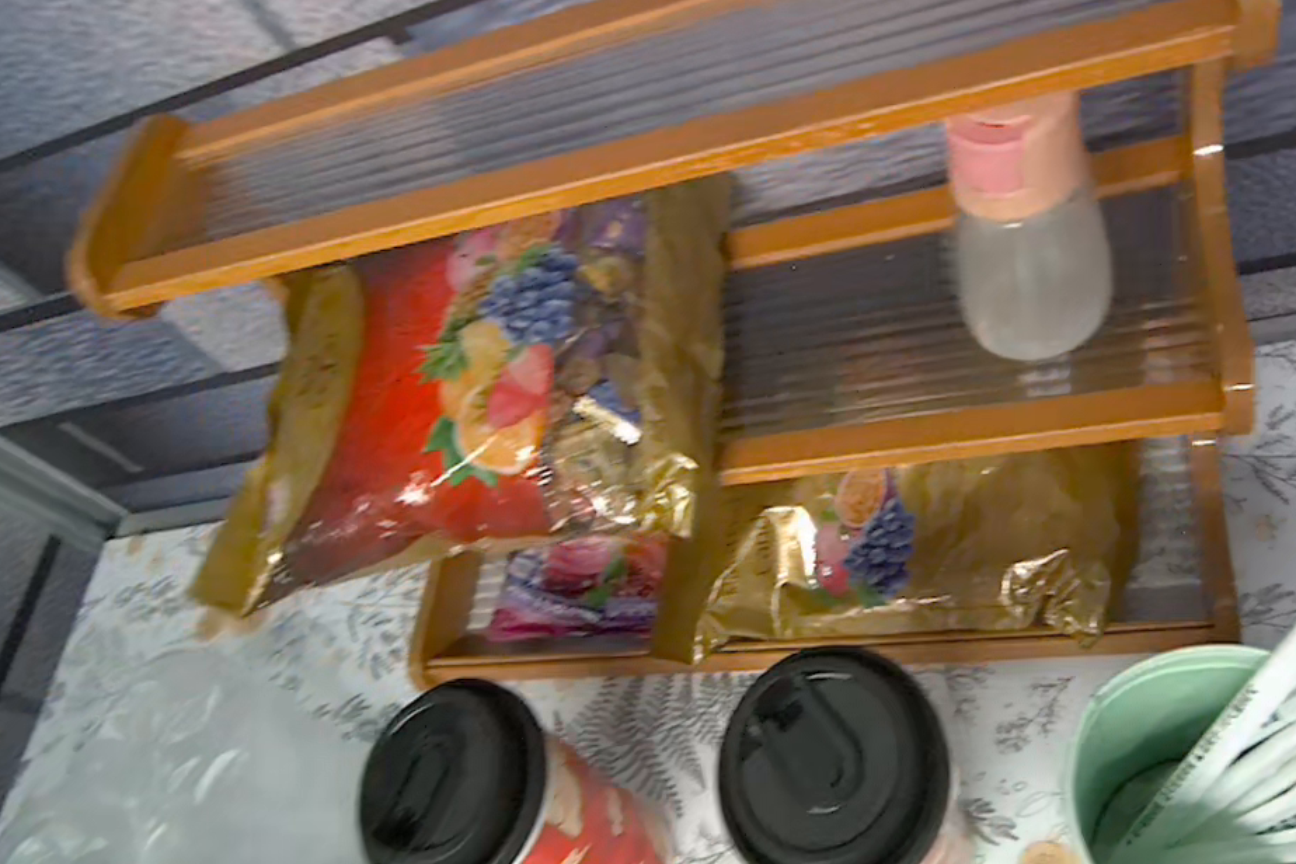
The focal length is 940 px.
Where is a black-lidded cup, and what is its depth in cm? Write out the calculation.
Pixel: (833, 762)
Edges: (723, 817), (950, 763)
Size in pixels = √((950 − 723)² + (817 − 763)²) = 233 px
True size ≈ 8.4 cm
Distance = focal length × true size ÷ size in pixels = 940 × 8.4 ÷ 233 = 33.9 cm
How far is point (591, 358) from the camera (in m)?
0.44
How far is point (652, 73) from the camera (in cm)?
37.5
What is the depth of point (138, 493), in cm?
84.4
